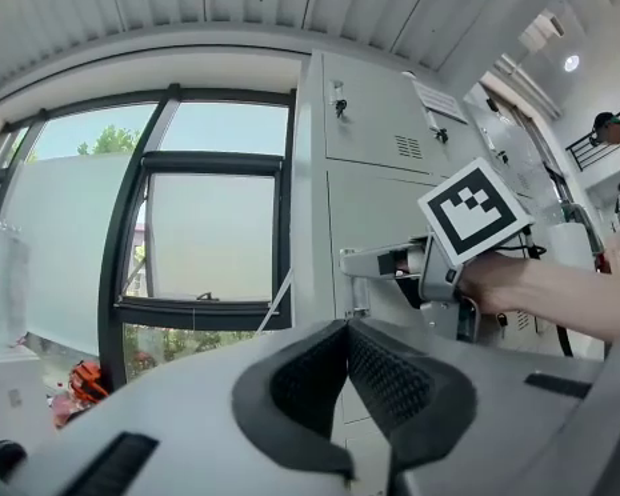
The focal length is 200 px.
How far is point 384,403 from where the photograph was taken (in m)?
0.08

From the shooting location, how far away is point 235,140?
1.23 metres

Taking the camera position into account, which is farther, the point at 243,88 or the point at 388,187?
the point at 243,88

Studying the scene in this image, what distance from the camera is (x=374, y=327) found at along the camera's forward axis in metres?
0.10

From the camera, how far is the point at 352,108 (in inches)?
15.84

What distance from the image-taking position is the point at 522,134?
614mm

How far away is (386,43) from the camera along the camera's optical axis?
40.35 inches

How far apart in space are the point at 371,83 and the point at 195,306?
1112 mm

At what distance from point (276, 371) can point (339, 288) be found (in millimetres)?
242

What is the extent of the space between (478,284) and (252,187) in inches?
48.47

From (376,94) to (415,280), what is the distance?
523 mm

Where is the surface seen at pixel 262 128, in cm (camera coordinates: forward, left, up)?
(127.7, 36.3, 82.9)

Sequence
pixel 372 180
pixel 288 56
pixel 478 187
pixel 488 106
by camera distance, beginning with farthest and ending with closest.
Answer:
1. pixel 488 106
2. pixel 288 56
3. pixel 372 180
4. pixel 478 187

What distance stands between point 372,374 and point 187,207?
1321 mm

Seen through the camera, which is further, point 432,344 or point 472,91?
point 472,91

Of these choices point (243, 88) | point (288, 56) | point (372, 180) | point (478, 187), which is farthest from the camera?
point (243, 88)

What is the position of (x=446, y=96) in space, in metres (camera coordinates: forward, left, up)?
(0.508, -0.487, 0.556)

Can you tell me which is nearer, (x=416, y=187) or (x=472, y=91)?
(x=416, y=187)

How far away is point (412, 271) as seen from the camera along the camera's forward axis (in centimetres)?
17.2

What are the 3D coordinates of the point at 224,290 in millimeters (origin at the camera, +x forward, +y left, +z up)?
(1131, 484, -242)

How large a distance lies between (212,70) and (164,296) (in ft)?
4.98

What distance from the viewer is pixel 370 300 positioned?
30.5cm

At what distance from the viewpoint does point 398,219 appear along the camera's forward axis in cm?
34.6
